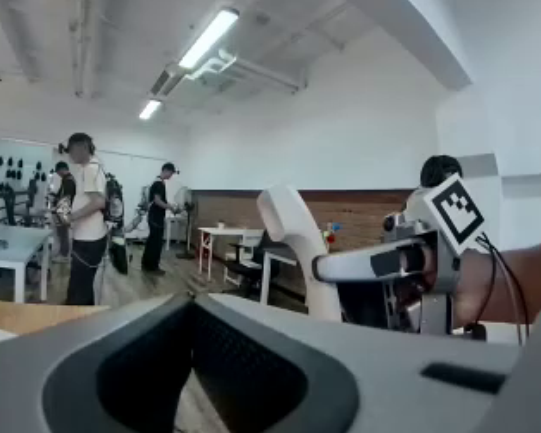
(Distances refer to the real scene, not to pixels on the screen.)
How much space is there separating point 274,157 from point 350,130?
1.257m

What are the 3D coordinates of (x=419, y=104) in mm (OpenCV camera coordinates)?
(1454, -971, 2308)

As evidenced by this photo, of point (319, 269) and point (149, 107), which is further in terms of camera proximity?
point (149, 107)

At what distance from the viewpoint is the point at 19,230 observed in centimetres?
164.6

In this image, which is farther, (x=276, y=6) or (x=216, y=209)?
(x=216, y=209)

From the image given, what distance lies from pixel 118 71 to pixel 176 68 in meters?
1.941

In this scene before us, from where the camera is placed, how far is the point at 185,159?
601.2cm

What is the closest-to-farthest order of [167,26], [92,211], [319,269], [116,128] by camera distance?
[319,269] → [92,211] → [167,26] → [116,128]

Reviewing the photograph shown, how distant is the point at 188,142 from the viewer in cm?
589.5

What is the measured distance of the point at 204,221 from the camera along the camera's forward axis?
17.834ft

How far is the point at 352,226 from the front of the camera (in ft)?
9.667

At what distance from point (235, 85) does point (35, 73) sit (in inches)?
171.72

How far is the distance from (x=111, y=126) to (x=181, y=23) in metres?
3.363

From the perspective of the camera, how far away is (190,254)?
16.949 ft

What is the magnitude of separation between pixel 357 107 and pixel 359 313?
2.947 m

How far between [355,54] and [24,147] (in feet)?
20.711

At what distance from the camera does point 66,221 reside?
1.467 m

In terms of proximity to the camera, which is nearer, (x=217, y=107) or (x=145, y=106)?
(x=145, y=106)

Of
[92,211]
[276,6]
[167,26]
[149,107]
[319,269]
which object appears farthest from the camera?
[149,107]

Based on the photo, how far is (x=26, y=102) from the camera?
3.495 meters

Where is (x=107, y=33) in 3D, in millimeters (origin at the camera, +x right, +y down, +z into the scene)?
(-2178, -2602, 2609)

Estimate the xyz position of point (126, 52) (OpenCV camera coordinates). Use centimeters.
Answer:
(-215.1, -259.3, 314.1)

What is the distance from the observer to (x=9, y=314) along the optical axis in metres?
0.585
